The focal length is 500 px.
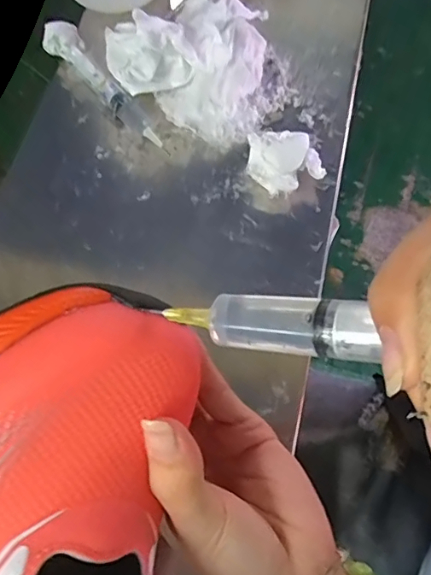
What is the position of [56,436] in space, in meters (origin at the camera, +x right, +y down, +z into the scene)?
(-0.051, 0.048, 0.160)

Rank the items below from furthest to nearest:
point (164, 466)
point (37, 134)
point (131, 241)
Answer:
1. point (37, 134)
2. point (131, 241)
3. point (164, 466)

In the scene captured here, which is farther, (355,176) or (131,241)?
(355,176)

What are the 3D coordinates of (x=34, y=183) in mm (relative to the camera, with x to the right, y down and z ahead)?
(-134, -77, 375)

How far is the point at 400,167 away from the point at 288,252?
106.1 cm

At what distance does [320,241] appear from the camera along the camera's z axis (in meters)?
0.350

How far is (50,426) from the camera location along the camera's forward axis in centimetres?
15.9

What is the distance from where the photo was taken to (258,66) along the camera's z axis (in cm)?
37.2

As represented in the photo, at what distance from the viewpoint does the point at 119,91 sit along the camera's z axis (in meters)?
0.379

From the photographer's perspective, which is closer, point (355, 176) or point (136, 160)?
point (136, 160)

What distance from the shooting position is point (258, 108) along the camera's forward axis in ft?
1.268

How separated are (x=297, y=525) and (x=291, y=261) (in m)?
0.179

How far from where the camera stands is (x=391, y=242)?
3.909 ft

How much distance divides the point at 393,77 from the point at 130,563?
4.835 feet

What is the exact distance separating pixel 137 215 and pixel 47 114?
0.425 feet

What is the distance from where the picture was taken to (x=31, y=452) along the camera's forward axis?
0.157 m

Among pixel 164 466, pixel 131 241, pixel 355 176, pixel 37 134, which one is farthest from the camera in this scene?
pixel 355 176

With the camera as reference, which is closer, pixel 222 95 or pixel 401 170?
pixel 222 95

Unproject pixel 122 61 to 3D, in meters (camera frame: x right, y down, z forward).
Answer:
(-0.069, -0.168, 0.378)

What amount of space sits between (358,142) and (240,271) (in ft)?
3.546

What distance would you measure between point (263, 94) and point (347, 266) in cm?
82.4

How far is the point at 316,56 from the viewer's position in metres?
0.410

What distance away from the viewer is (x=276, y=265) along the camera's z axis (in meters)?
0.343
